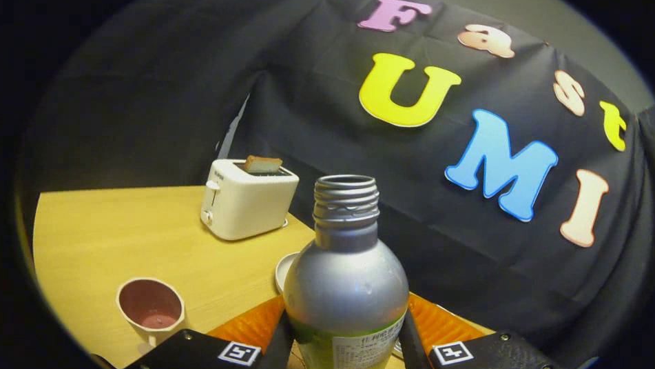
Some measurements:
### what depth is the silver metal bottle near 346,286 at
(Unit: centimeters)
8.2 cm.

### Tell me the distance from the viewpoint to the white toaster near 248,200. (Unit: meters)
0.457 m.

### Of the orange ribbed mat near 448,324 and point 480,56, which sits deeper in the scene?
Point 480,56.

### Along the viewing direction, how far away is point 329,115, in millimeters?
783 mm.

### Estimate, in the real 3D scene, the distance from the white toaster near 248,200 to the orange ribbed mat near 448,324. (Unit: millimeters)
443 mm.

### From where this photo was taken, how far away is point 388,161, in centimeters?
68.1 cm.

